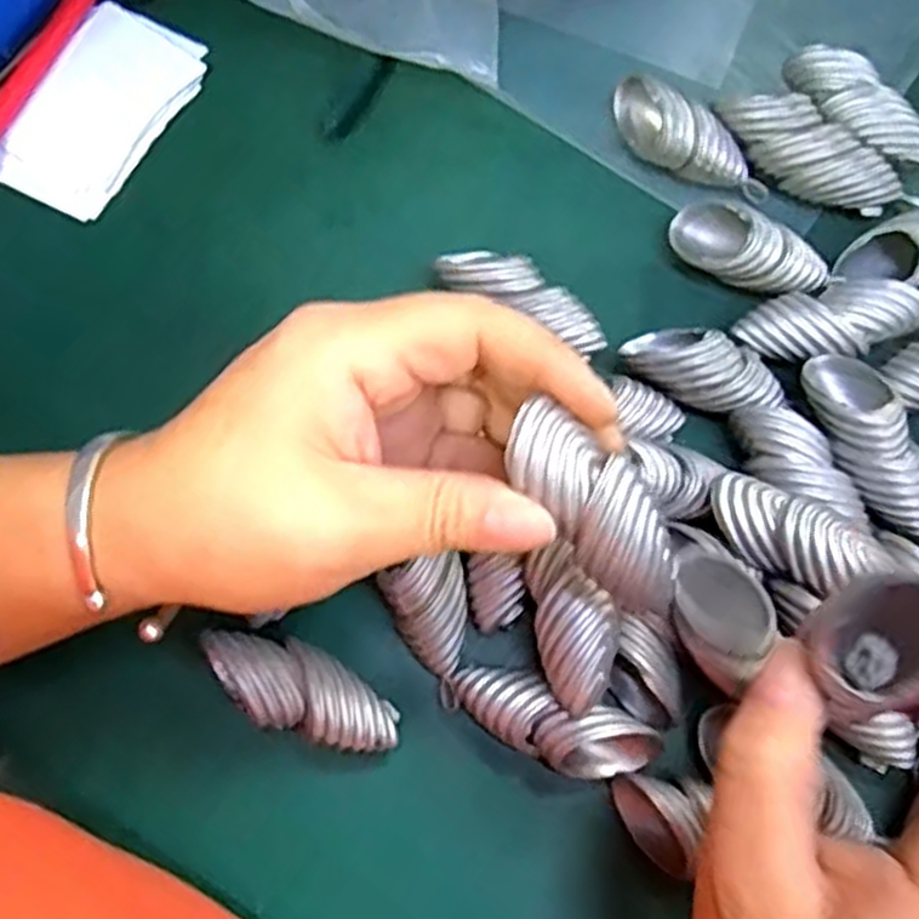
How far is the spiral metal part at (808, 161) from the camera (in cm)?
33.7
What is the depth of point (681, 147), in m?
0.33
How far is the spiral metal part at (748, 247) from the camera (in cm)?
32.8
